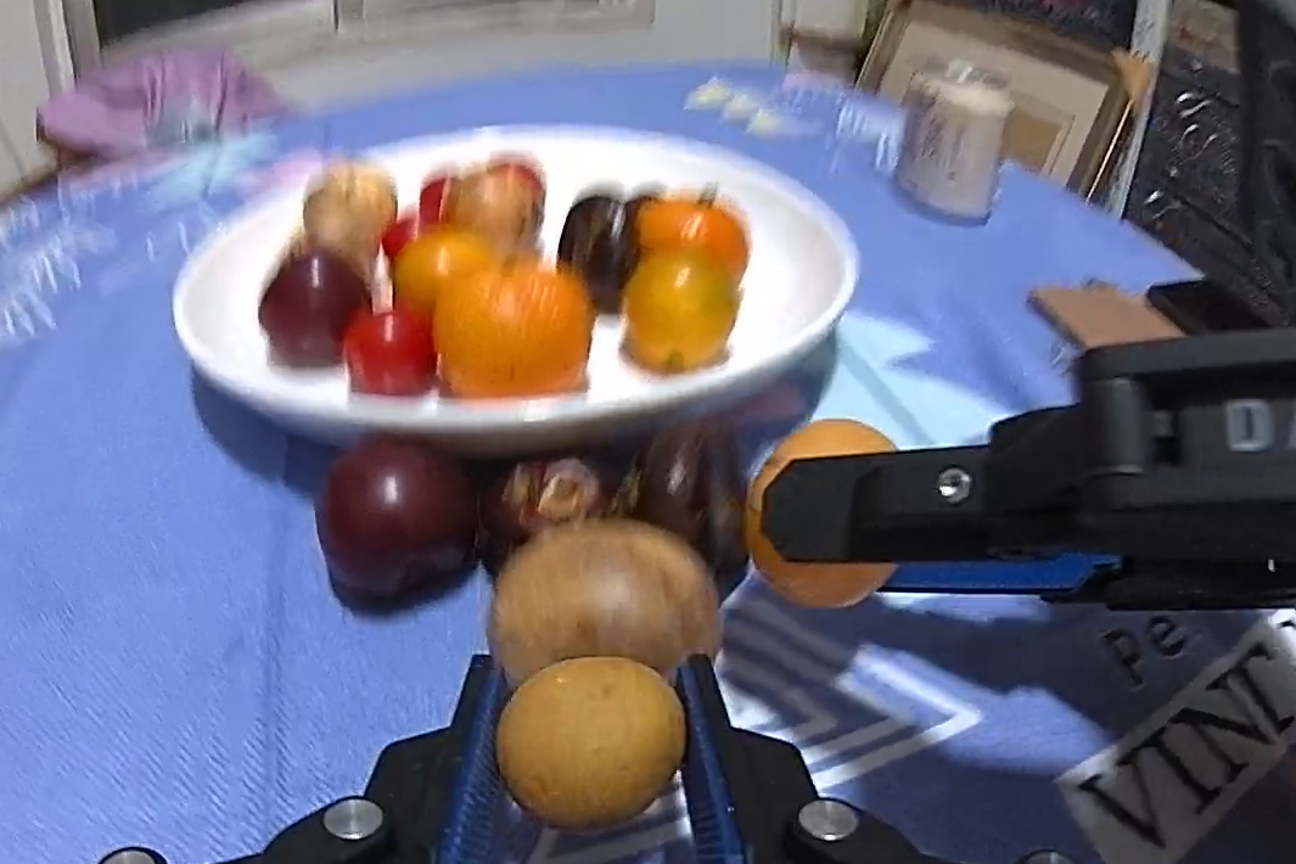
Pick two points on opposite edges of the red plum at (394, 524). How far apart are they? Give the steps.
Real span ≈ 3.9 cm
Edges: (317, 524), (480, 524)
Span in pixels = 480 − 317 = 163 px
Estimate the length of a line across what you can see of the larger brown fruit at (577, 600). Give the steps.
Real span ≈ 4.3 cm
Edges: (492, 604), (718, 595)
Span in pixels = √((718 − 492)² + (604 − 595)²) = 226 px
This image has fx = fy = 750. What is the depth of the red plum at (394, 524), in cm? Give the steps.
Distance = focal length × real span / span in pixels = 750 × 3.9 / 163 = 17.9 cm
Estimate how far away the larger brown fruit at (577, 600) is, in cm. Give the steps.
Distance = focal length × real span / span in pixels = 750 × 4.3 / 226 = 14.3 cm
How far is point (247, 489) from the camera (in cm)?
21.4
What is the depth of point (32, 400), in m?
0.255
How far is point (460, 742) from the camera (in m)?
0.094
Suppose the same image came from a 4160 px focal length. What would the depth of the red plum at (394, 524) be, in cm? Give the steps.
Distance = focal length × real span / span in pixels = 4160 × 3.9 / 163 = 99.5 cm
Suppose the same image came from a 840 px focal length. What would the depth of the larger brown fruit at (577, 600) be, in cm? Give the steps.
Distance = focal length × real span / span in pixels = 840 × 4.3 / 226 = 16.0 cm
